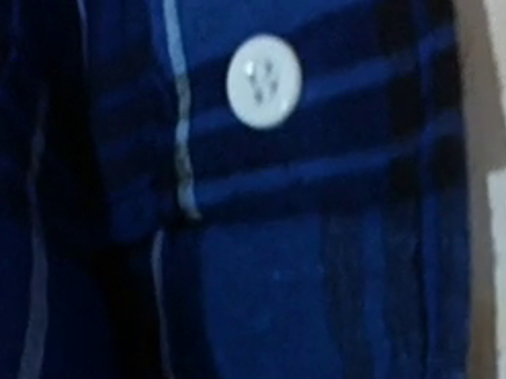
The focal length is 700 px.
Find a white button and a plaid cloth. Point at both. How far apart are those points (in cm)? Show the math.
White button: at (265, 78), depth: about 8.9 cm
Plaid cloth: at (66, 322), depth: about 10.6 cm
Gap in the image plane: about 4.7 cm
Depth gap = 10.6 - 8.9 = 1.7 cm
Total distance = sqrt(gap in the image plane^2 + depth gap^2) = sqrt(4.7^2 + 1.7^2) = 5.0 cm
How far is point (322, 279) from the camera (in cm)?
8.7
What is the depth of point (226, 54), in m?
0.092
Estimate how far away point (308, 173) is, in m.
0.087
